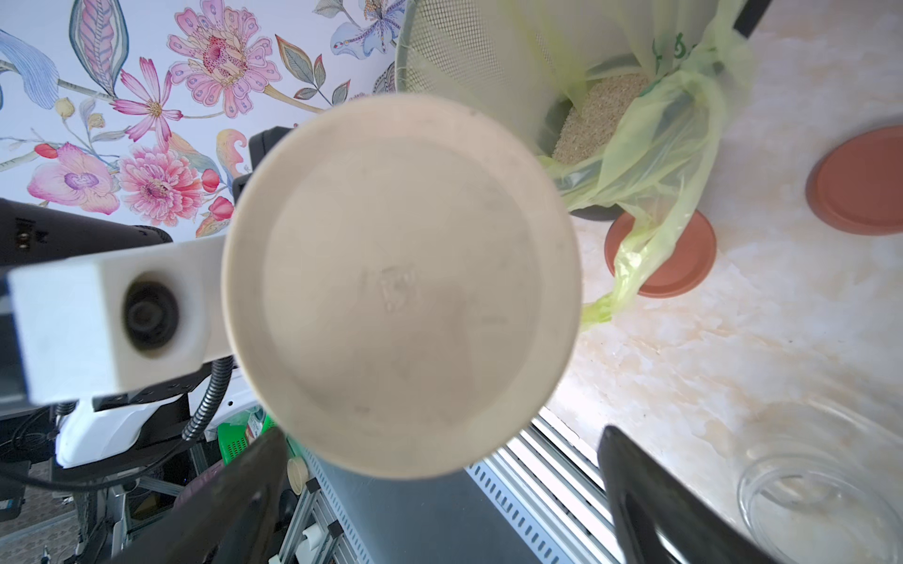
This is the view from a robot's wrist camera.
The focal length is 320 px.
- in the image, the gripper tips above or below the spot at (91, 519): above
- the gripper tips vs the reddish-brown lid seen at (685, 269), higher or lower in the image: lower
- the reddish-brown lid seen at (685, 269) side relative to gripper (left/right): right
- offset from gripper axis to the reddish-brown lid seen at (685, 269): right by 20 cm; down by 3 cm
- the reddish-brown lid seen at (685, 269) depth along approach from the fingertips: 18 cm
